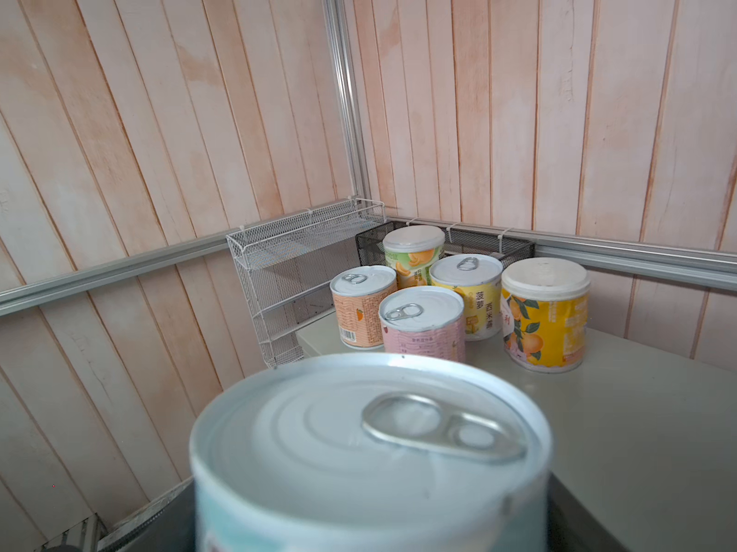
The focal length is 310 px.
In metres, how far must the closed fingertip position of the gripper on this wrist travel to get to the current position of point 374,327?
0.23

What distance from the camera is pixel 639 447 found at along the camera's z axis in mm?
194

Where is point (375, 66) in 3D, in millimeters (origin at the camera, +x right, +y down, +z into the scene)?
(16, -415, 641)

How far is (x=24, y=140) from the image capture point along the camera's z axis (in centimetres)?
46.9

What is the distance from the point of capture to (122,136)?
1.736 feet

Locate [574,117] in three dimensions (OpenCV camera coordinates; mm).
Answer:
(278, -201, 410)

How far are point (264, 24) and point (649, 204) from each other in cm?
71.3

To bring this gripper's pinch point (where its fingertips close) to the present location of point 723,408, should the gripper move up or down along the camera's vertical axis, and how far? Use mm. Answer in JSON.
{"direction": "down", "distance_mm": 34}

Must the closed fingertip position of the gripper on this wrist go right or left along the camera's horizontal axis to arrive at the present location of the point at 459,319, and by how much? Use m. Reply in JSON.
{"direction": "right", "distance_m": 0.074}

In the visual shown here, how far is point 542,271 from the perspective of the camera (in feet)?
0.85

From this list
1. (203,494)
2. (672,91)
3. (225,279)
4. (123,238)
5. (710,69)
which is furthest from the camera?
(225,279)

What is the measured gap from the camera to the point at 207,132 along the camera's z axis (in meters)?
0.59

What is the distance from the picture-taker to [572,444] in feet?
0.66

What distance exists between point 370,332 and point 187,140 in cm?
51.9

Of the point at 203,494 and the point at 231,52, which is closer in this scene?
the point at 203,494

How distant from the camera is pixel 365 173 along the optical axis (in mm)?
771

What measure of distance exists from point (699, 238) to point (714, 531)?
33.0 cm

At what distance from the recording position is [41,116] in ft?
1.55

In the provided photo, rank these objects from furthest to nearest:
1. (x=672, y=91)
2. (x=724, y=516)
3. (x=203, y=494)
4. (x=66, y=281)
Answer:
(x=66, y=281), (x=672, y=91), (x=724, y=516), (x=203, y=494)

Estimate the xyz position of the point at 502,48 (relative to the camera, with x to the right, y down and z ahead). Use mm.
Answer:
(199, -318, 450)

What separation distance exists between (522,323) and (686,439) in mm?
111

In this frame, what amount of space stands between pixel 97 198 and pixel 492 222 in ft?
2.26

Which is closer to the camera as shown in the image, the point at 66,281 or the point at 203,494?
the point at 203,494

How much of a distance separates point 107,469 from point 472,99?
947 millimetres

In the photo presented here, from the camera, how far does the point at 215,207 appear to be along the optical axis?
0.63 meters

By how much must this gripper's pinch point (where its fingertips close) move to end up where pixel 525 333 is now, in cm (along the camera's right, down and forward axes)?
(13.1, -0.4, 16.1)

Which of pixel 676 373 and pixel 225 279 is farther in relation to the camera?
pixel 225 279
